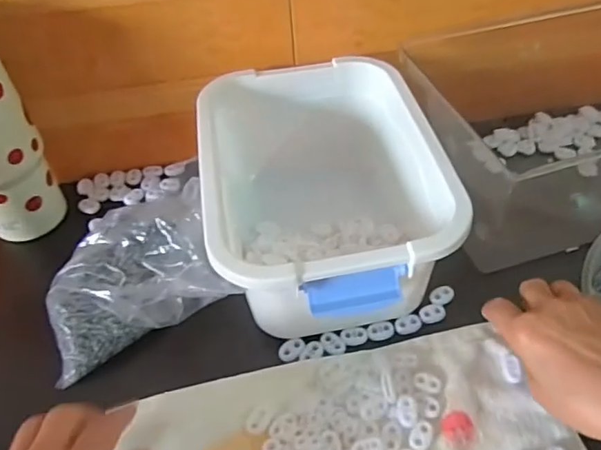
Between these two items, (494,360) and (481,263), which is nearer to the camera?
(494,360)

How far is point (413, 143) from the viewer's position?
0.44 metres

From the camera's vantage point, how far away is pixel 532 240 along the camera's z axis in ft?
1.54

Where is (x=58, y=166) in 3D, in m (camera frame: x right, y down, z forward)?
(-0.279, -0.069, 0.611)

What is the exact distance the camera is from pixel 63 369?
0.44m

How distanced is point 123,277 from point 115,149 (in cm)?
24.6

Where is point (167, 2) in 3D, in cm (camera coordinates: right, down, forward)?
(-12.0, -20.1, 46.1)

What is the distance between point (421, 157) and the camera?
0.43 meters

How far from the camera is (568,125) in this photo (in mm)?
591

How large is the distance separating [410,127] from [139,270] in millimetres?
265

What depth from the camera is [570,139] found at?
22.92 inches

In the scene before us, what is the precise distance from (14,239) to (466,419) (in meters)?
0.45

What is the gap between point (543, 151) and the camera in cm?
57.6

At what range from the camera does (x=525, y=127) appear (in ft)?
1.95

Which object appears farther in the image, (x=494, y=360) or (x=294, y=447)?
(x=494, y=360)

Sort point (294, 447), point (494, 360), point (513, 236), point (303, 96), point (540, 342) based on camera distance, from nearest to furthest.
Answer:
point (540, 342) < point (294, 447) < point (494, 360) < point (513, 236) < point (303, 96)

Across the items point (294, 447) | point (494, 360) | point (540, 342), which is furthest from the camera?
point (494, 360)

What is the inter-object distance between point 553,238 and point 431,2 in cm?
26.3

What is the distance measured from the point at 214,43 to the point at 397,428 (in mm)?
379

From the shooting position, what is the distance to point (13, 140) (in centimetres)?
46.2

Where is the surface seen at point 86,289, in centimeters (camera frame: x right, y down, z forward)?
(-17.4, 5.2, 43.7)

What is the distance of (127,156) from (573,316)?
51.1 cm

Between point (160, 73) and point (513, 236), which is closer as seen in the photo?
point (513, 236)
